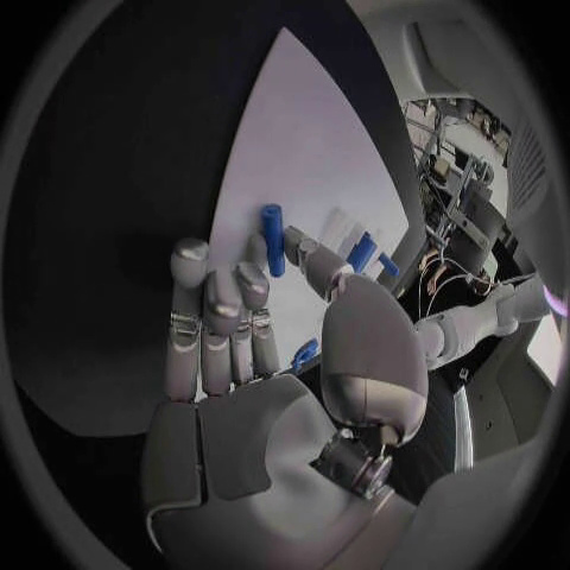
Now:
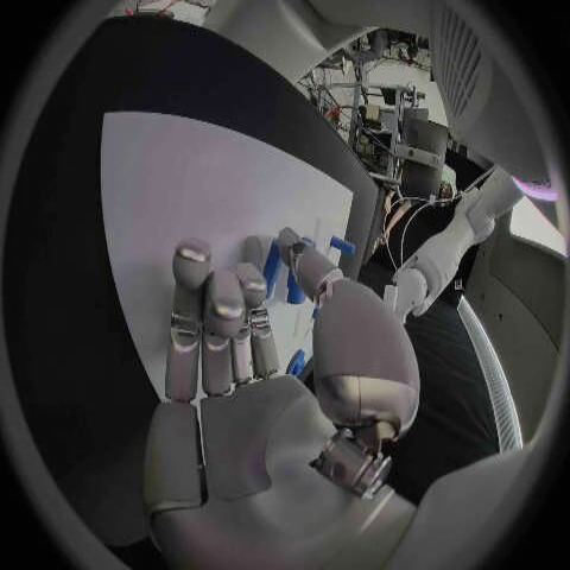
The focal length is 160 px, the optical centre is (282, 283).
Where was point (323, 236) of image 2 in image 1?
[376, 245]
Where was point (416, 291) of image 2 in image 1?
[432, 345]
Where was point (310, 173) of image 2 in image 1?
[388, 184]
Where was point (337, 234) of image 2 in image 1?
[386, 251]
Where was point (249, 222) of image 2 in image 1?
[339, 189]
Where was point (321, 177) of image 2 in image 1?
[393, 192]
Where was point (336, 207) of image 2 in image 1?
[394, 227]
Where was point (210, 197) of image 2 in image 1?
[324, 146]
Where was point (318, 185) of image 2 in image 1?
[389, 198]
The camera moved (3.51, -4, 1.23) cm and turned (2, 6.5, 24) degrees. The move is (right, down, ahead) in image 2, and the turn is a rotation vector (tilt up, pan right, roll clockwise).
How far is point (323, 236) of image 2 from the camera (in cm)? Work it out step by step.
Same point in image 1: (376, 245)
Lens distortion: too large to triangulate
Estimated depth ≈ 25.8 cm
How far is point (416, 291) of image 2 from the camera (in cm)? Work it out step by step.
Same point in image 1: (432, 345)
Lens distortion: too large to triangulate
Estimated depth ≈ 30.8 cm
